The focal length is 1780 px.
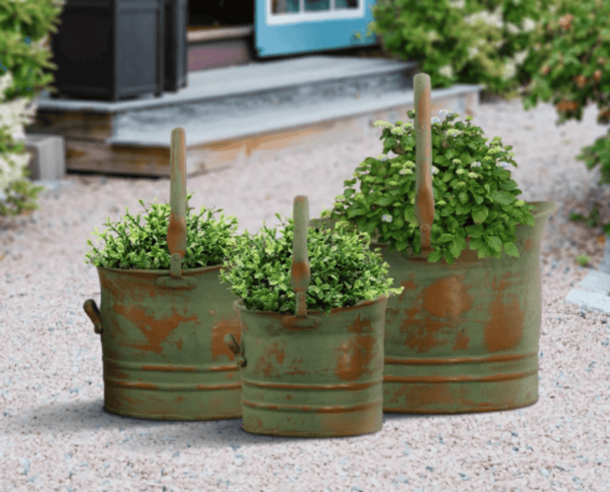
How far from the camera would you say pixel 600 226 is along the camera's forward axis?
400 inches

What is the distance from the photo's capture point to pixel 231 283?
494 cm

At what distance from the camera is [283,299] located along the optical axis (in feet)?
15.6

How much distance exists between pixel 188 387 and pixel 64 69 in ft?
23.3

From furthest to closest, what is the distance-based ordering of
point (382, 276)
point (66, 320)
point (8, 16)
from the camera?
point (8, 16) > point (66, 320) > point (382, 276)

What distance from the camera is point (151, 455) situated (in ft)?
15.5

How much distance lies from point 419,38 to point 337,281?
11376mm

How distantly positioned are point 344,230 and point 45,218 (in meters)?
5.18

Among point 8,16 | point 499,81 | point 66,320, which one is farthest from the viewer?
point 499,81

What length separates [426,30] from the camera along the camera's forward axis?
1608 cm

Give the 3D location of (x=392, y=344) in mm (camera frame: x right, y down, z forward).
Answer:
(258, 293, 5262)

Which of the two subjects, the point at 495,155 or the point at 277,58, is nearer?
the point at 495,155

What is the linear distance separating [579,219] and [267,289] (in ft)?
19.2

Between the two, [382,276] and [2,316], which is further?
[2,316]

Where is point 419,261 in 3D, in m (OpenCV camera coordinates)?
(0.33, 0.04, 5.16)

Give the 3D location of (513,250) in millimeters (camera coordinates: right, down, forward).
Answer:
(602, 13, 5141)

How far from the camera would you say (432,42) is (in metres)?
16.5

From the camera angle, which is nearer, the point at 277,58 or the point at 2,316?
the point at 2,316

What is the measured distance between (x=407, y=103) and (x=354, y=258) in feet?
33.9

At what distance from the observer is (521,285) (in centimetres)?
529

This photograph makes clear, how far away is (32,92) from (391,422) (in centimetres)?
607

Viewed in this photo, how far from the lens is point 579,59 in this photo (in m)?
9.90

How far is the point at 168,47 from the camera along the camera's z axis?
41.7ft
